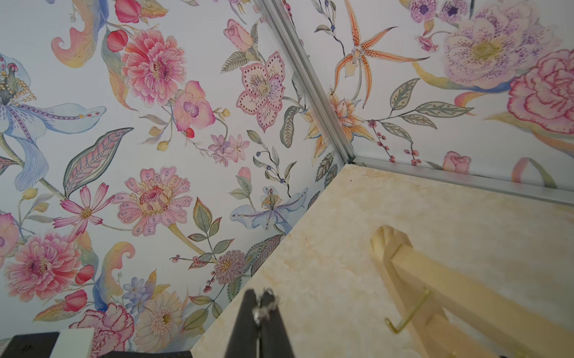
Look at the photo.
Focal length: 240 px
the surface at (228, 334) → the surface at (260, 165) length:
362 mm
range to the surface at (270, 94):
596 mm
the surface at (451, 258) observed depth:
422 mm
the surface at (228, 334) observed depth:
518 mm
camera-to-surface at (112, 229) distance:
450 mm
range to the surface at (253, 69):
559 mm
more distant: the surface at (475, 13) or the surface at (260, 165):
the surface at (260, 165)
